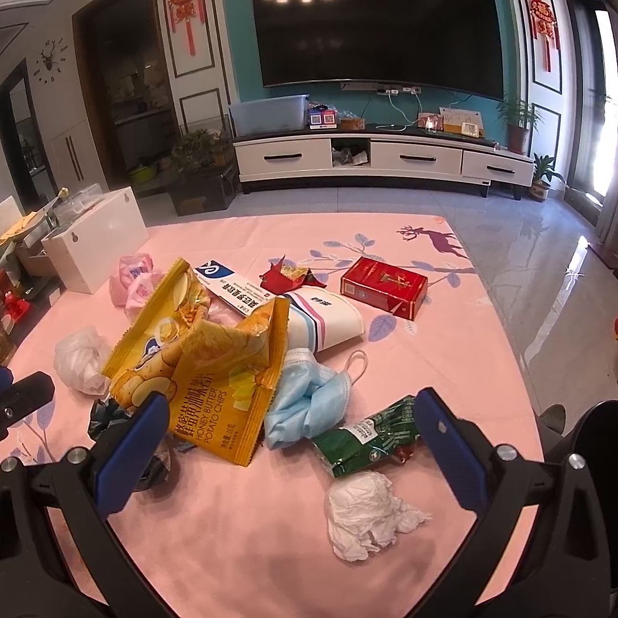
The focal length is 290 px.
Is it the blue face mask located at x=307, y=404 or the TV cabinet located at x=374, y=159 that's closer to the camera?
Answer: the blue face mask
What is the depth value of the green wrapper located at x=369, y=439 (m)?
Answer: 0.163 meters
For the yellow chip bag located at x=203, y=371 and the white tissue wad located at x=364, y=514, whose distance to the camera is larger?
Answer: the yellow chip bag
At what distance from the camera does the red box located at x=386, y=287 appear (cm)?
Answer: 31.5 centimeters
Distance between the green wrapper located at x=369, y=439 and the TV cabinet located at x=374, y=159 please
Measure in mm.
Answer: 1838 millimeters
